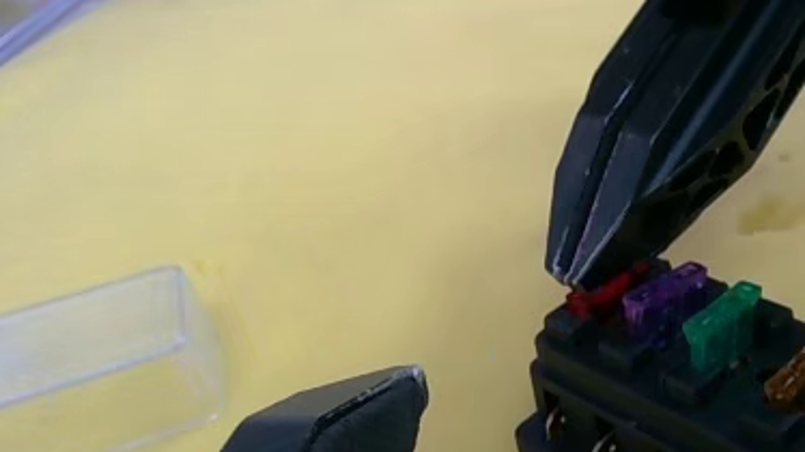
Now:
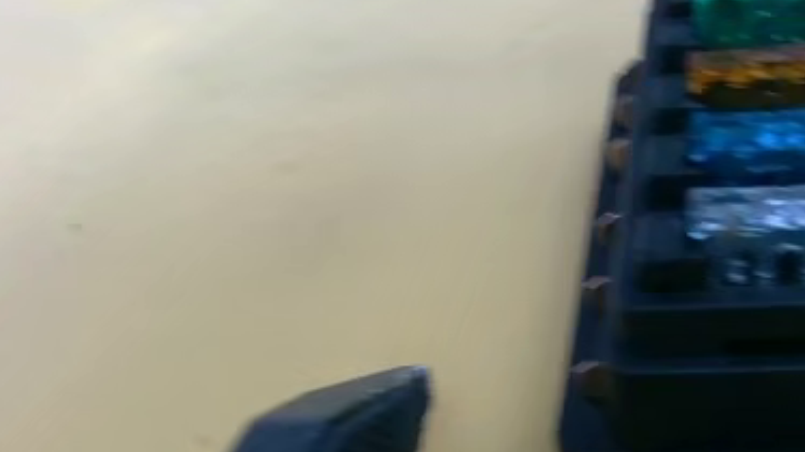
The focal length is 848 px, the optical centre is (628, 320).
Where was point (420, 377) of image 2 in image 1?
on the gripper
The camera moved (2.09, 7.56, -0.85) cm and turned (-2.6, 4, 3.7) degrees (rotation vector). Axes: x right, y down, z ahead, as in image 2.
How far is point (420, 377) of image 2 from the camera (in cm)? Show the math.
Same point in image 1: it moves with the camera, so can't triangulate
Depth by eye ≈ 10.7 cm
